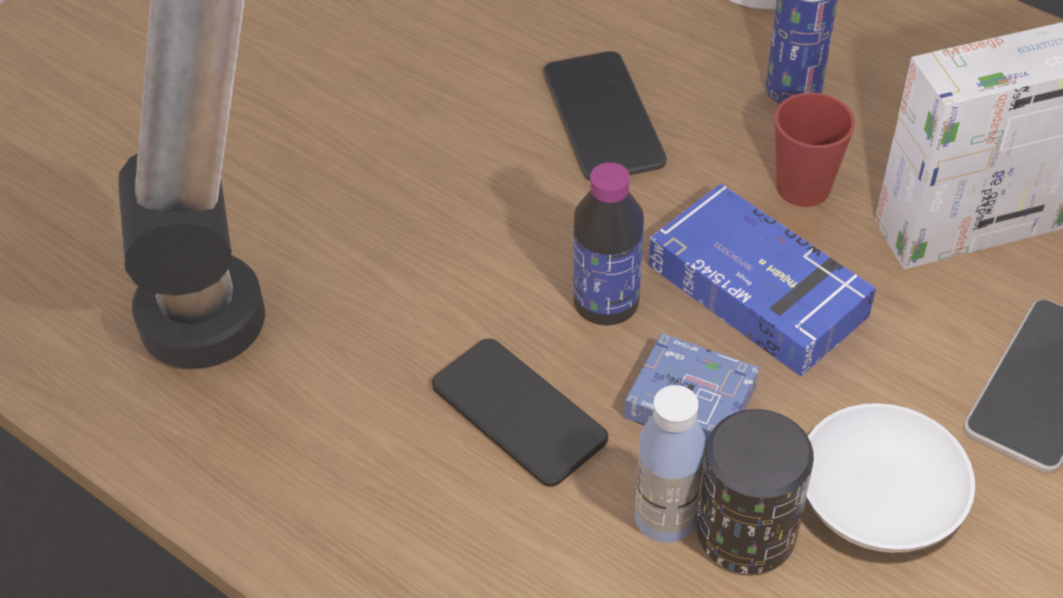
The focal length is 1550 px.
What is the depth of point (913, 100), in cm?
121.7
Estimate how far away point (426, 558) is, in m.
1.140
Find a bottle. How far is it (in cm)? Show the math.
Location: (670, 467)
Edge pixels: (638, 461), (701, 466)
Size in the image = √((701 - 638)² + (466 - 461)²) = 63 px
Actual size ≈ 4.5 cm
Distance = focal length · actual size / size in the image = 1550 · 4.5 / 63 = 110.7 cm
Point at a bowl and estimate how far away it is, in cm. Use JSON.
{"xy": [889, 477], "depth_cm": 117.4}
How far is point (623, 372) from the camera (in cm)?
124.7
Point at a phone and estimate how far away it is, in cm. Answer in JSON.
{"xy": [1026, 394], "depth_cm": 121.7}
